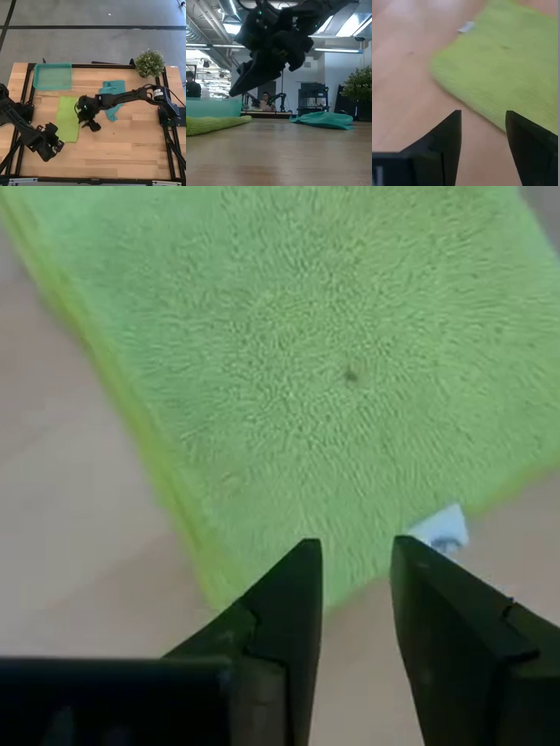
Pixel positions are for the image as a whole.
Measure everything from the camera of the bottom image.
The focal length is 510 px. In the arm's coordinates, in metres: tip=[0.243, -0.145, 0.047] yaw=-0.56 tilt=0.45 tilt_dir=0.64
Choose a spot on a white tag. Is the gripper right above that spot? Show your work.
White tag: at (441, 528)
Where the gripper would land: (304, 543)
Error right in the picture ≈ 0.045 m
Error up in the picture ≈ 0.004 m
Picture right, in the arm's axes = (cos(yaw), sin(yaw)) = (cos(-0.56), sin(-0.56)) = (0.847, -0.531)
Picture up, in the arm's axes = (-sin(yaw), cos(yaw)) = (0.531, 0.847)
Move = error right × picture right + error up × picture up = 0.045 × (0.847, -0.531) + 0.004 × (0.531, 0.847) = (0.040, -0.021) m
Target = tip + move = (0.243, -0.145) + (0.040, -0.021) = (0.283, -0.166) m
Length of the move = √(0.040² + (-0.021)²) = 0.045 m
Lined up (within 0.02 m)? 0.045 ≥ 0.02, so no
